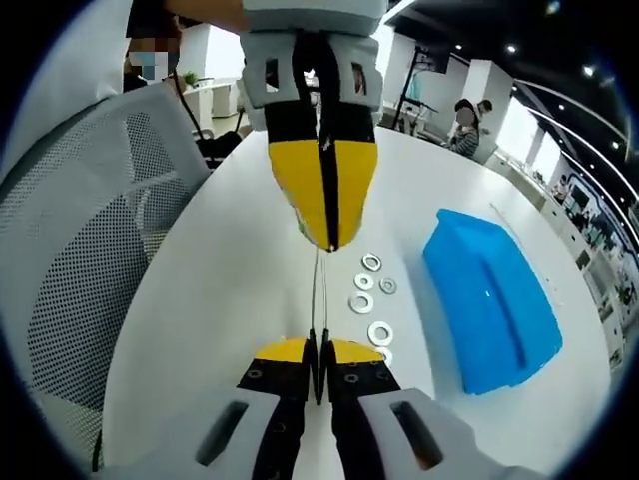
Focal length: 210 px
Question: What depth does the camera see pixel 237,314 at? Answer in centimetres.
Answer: 13.1

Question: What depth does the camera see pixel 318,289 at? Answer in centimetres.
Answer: 15.8

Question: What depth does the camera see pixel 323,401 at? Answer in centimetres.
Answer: 10.2

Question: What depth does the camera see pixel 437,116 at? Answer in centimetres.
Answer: 330.0

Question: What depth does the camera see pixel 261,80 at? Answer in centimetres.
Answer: 7.7

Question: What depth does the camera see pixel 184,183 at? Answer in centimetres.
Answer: 22.9

